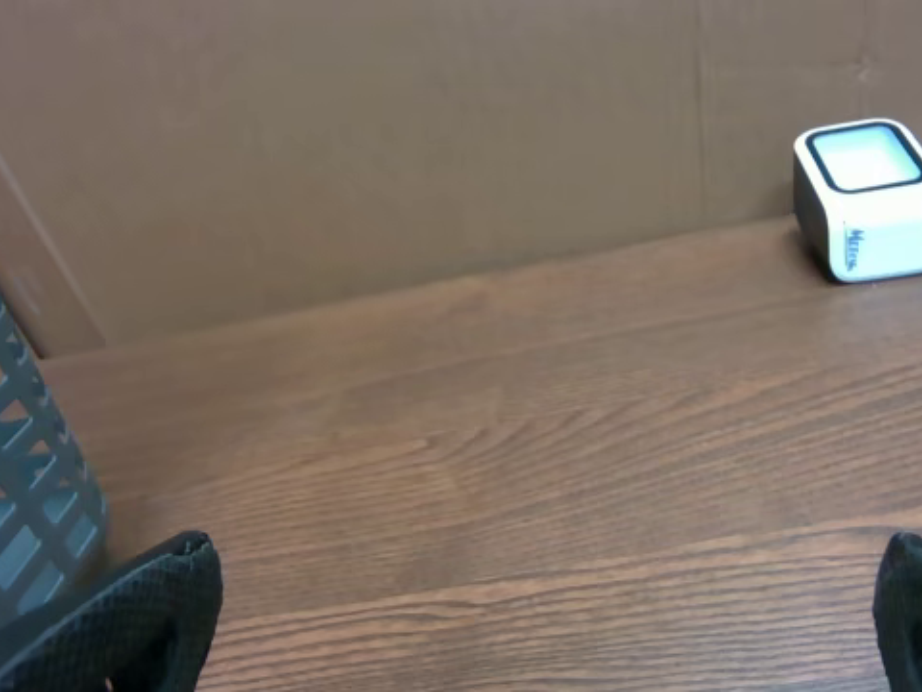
What lateral offset separates the basket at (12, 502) from the gripper's fingertips? Give it in mm. Tell me briefly.
230 mm left.

How far must I push the gripper forward so the fingertips line up with the basket? Give it in mm. Tell me briefly.
Roughly 142 mm.

